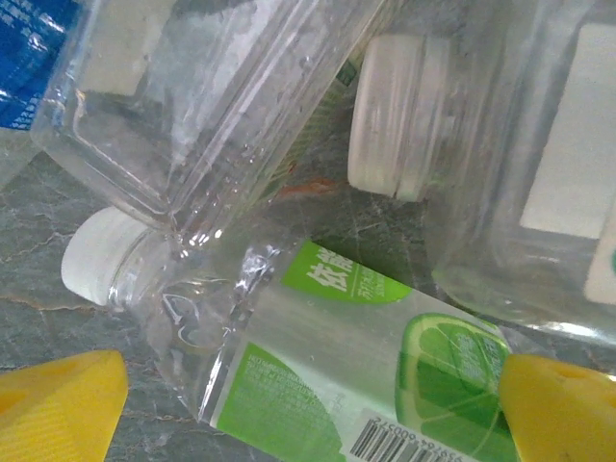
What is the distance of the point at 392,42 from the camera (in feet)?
0.281

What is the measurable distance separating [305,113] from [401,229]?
65 mm

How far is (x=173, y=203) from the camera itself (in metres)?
0.086

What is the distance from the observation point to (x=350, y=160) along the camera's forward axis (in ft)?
0.302

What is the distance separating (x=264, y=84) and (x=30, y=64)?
0.062 meters

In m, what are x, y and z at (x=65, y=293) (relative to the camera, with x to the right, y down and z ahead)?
(-0.116, 0.031, 0.176)

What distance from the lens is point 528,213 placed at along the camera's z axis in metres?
0.078

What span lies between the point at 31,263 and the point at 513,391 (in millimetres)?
201

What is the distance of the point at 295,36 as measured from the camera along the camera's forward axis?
3.06 inches

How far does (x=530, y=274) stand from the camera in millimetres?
81

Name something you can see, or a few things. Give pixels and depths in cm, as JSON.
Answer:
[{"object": "green-label bottle", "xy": [366, 385], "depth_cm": 9.0}]

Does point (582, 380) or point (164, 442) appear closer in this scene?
point (582, 380)

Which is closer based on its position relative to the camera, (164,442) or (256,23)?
(256,23)

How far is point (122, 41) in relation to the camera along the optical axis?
3.34 inches

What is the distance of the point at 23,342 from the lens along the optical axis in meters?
0.192

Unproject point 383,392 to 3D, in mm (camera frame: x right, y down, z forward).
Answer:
(17, 39, 89)

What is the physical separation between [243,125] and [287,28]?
0.073 ft
